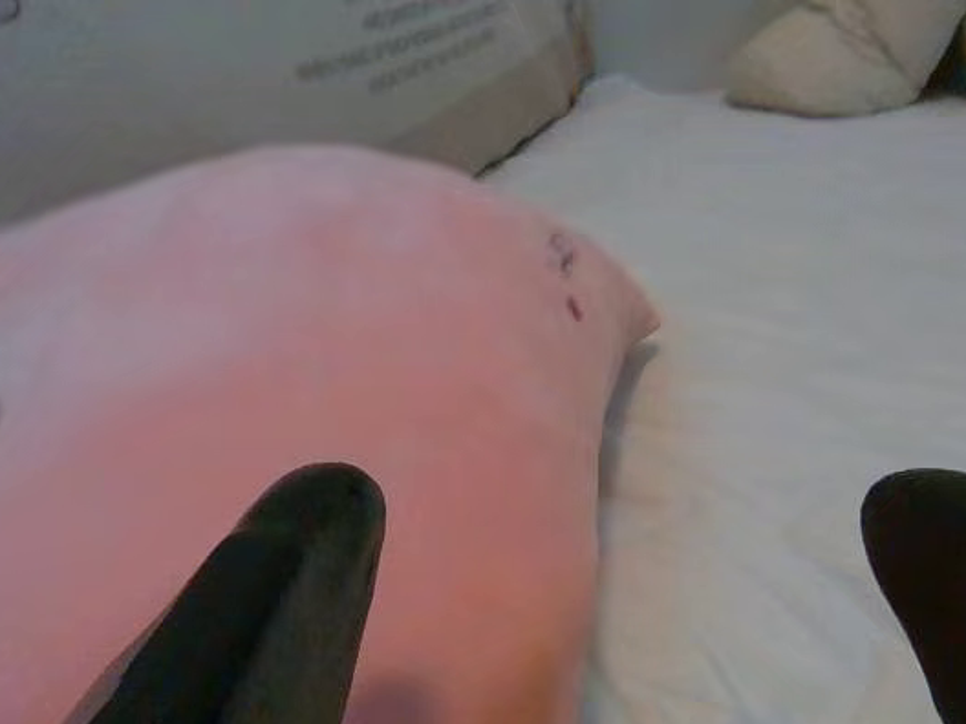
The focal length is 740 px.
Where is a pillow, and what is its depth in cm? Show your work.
Pixel: (835, 55)
Edge pixels: (734, 58), (939, 58)
Size in pixels = 939 − 734 = 205 px
Real size ≈ 23.9 cm
Depth = focal length × real size / size in pixels = 740 × 23.9 / 205 = 86.3 cm
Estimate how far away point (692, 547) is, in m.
0.308
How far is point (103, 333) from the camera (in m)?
0.201
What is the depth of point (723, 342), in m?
0.451
